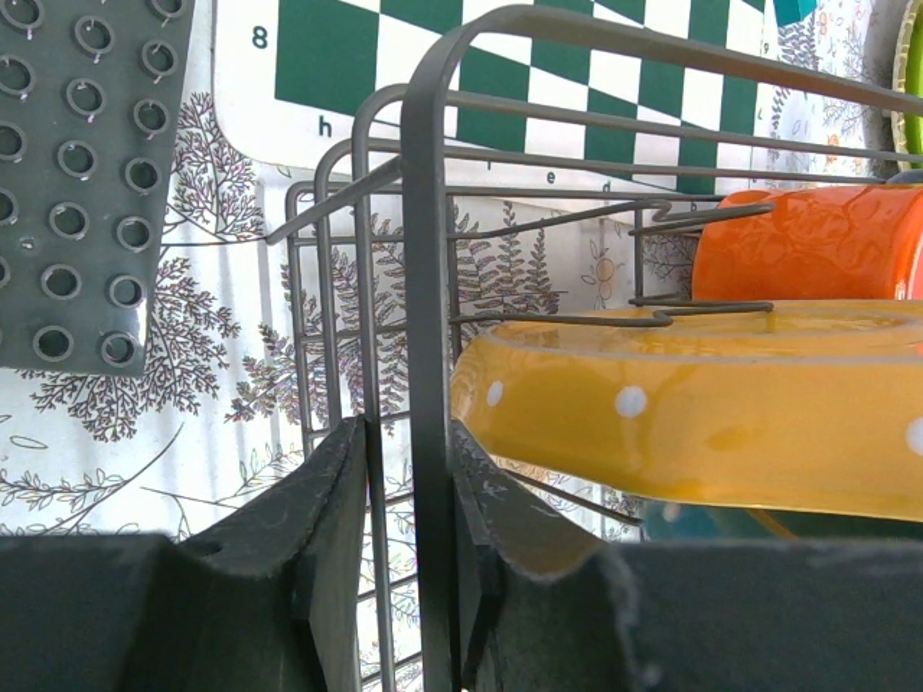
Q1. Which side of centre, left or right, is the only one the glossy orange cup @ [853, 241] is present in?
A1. right

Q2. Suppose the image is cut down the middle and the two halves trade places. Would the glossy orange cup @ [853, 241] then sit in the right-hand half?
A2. no

